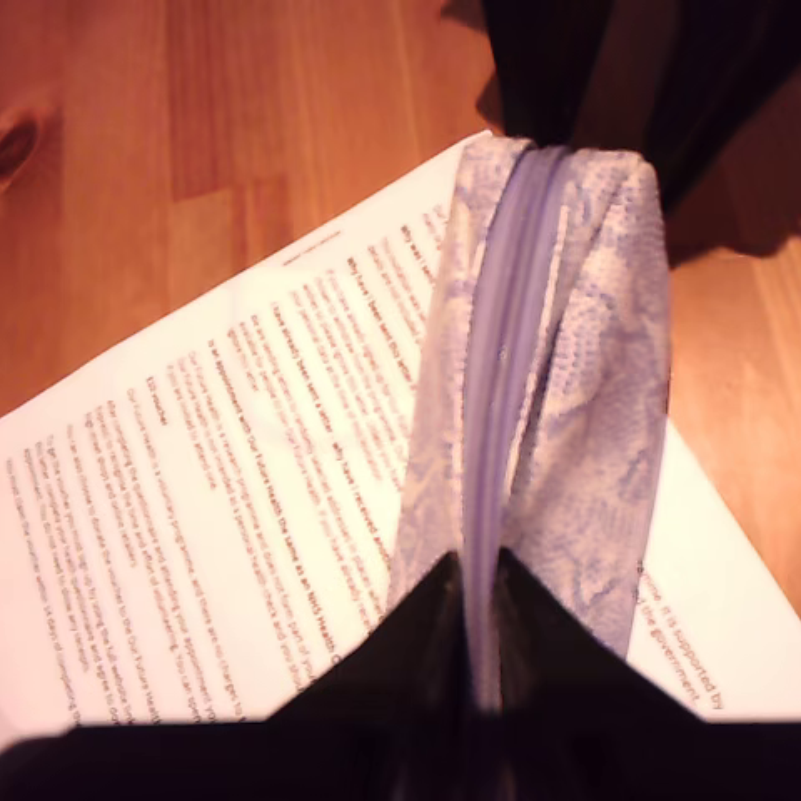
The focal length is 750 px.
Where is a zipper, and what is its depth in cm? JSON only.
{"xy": [501, 403], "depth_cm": 13.1}
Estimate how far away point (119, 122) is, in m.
0.293
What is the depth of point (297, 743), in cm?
5.7
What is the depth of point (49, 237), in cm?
28.6
